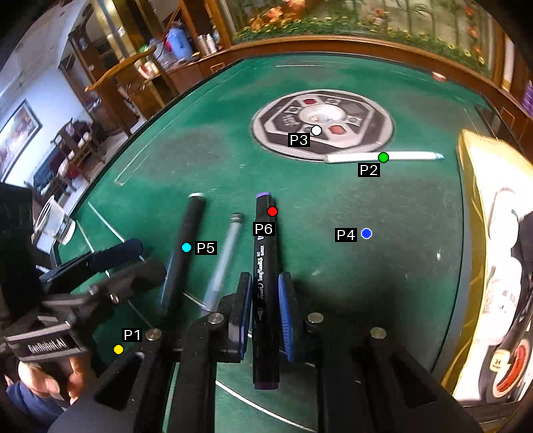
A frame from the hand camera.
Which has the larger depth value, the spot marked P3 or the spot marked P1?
the spot marked P3

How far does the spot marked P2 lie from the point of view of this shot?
18.0 centimetres

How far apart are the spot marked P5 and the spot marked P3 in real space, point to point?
19.6 centimetres

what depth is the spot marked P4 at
14.5 centimetres

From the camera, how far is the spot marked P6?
16.3 centimetres

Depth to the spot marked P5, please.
17.2 centimetres

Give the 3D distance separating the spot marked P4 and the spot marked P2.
9.6 centimetres

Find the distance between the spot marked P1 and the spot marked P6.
20.3 centimetres

